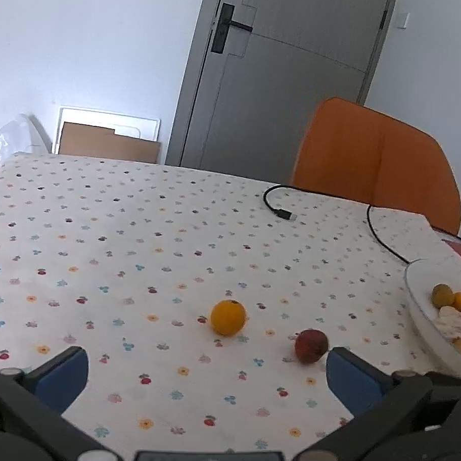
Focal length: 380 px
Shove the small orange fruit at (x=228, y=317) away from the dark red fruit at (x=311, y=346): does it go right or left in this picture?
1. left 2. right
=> 1. left
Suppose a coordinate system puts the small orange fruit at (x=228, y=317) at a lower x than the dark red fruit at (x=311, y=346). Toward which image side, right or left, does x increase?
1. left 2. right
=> 2. right
